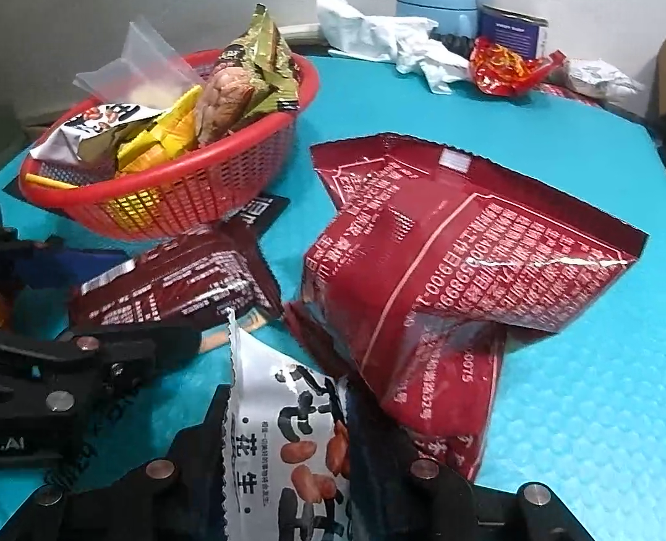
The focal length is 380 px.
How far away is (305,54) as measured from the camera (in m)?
0.375

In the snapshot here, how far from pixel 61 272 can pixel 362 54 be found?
13.02 inches

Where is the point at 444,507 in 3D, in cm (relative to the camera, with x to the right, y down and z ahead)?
(2.3, 4.5, 6.1)

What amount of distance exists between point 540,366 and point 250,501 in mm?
112

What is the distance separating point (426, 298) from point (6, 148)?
1.261 m

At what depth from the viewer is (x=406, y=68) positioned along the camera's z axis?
11.37 inches

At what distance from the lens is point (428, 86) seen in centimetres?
29.0

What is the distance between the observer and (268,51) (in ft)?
0.609

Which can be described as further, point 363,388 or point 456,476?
point 363,388

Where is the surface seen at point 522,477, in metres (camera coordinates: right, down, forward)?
(0.064, 0.066, 0.100)

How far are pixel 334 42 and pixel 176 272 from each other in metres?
0.321

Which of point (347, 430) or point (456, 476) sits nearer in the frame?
point (456, 476)

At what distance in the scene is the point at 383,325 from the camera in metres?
0.085

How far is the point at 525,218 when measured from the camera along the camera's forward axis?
82mm

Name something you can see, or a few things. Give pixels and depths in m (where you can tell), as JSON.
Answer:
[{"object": "dark brown snack packet", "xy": [177, 283], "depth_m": 0.138}, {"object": "red mesh basket", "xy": [202, 196]}, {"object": "white peanut packet", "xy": [289, 462], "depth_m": 0.080}, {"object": "large red snack bag", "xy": [456, 271], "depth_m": 0.079}, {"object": "white-lidded jar", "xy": [511, 17], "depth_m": 0.270}, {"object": "red wrapper", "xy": [511, 67], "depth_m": 0.257}]

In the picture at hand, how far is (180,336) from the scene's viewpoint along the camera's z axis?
0.421ft

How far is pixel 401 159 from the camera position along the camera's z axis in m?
0.105

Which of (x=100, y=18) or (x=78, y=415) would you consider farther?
(x=100, y=18)
